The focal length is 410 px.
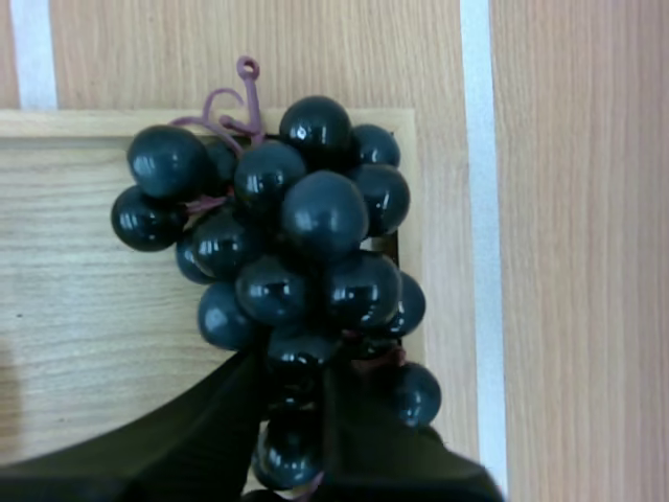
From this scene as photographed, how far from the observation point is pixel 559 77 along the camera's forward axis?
0.168m

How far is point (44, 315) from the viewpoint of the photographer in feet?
0.459

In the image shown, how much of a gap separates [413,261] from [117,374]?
4.44 inches

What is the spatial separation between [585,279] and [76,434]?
0.209 meters

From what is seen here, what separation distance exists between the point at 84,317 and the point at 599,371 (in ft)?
0.686

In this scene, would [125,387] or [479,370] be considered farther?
[479,370]

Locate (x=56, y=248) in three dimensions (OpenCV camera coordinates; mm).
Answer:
(-97, -2, 139)

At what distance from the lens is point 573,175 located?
17.1cm

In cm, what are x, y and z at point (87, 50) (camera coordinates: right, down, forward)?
(-9.1, -7.5, 14.6)

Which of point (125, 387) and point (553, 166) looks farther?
point (553, 166)

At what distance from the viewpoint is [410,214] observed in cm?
13.9

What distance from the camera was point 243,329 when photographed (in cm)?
10.9

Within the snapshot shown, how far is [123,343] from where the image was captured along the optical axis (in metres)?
0.144

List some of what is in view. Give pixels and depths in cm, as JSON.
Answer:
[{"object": "wooden tray", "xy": [95, 315], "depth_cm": 14.2}]

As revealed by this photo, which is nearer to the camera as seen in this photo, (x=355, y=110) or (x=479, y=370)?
(x=355, y=110)

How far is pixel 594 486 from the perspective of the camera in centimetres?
17.8

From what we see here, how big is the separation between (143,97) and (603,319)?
0.209m

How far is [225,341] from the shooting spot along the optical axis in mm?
111
